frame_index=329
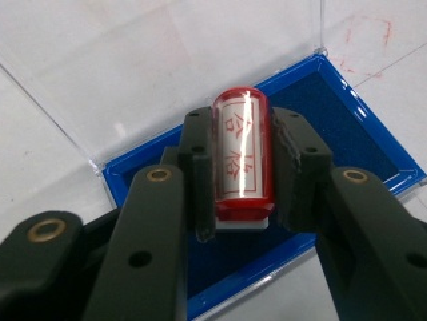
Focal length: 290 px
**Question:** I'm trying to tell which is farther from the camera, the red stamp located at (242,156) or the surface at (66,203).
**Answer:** The surface at (66,203)

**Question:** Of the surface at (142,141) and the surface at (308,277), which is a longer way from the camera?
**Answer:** The surface at (142,141)

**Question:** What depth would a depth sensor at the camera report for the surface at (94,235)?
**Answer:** 7.3 cm

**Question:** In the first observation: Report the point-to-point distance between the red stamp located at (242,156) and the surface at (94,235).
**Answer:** 5.4 cm

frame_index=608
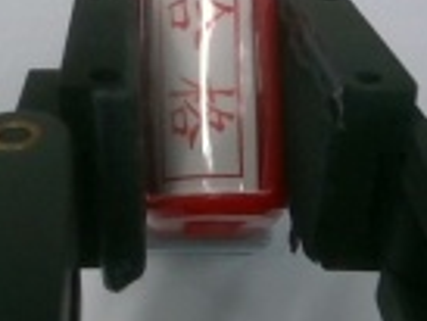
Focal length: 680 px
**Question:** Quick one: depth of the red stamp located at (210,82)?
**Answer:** 10.3 cm

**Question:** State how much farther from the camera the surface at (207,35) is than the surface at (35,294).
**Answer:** 4.7 cm

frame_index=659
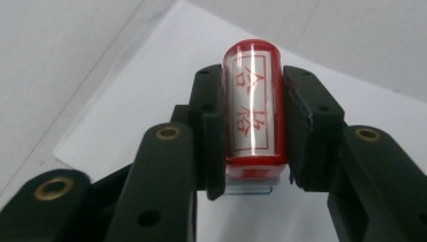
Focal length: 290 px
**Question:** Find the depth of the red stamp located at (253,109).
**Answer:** 10.2 cm

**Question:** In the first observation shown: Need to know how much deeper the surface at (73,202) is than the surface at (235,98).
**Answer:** 4.8 cm

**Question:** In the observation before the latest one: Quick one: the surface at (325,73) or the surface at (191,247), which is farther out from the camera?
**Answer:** The surface at (191,247)

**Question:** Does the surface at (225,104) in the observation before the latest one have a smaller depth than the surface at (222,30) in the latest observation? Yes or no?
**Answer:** Yes

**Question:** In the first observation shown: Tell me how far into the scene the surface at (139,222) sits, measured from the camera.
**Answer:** 6.3 cm

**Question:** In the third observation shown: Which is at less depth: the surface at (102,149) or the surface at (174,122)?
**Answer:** The surface at (174,122)

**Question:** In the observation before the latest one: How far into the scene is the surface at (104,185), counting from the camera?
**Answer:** 8.7 cm

